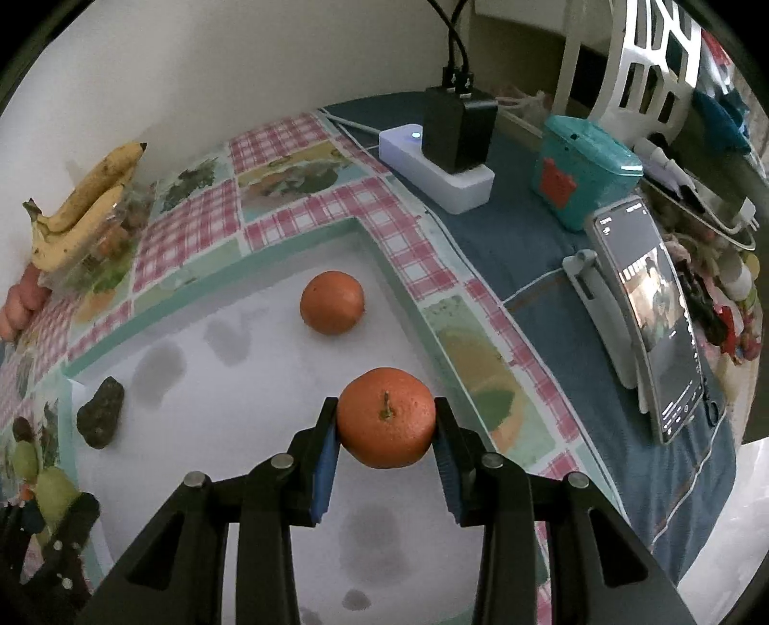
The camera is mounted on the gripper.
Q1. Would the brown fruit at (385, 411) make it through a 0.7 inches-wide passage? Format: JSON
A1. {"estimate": false}

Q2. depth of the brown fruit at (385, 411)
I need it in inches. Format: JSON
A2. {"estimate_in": 3.8}

